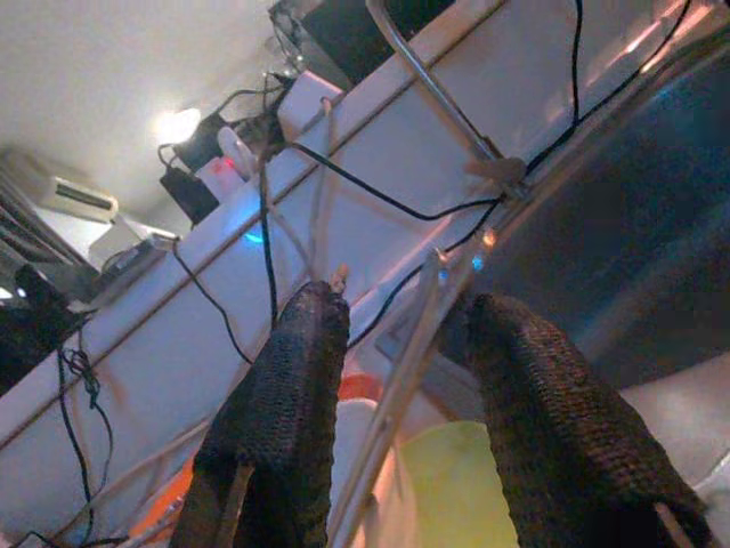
**Question:** Tell me if point x=472, y=425 is farther away than point x=496, y=93.
Options: Yes | No
**Answer:** No

**Question:** Tell me if point x=570, y=394 is farther away than point x=148, y=330.
Options: Yes | No
**Answer:** No

**Question:** Tell me if point x=630, y=40 is farther away than point x=167, y=454.
Options: No | Yes
**Answer:** Yes

**Question:** Say the depth of point x=281, y=265.
Options: 171.5cm | 54.5cm | 96.7cm | 304.2cm
**Answer:** 54.5cm

**Question:** In three-dimensional space, how far apart are point x=630, y=40 and point x=148, y=330?
Options: 22.9cm | 126.1cm | 40.4cm | 71.4cm
**Answer:** 71.4cm

**Question:** What's the as-the-crow-flies distance from point x=167, y=454 to point x=472, y=425?
Options: 44.2cm | 5.5cm | 22.1cm | 11.1cm
**Answer:** 44.2cm

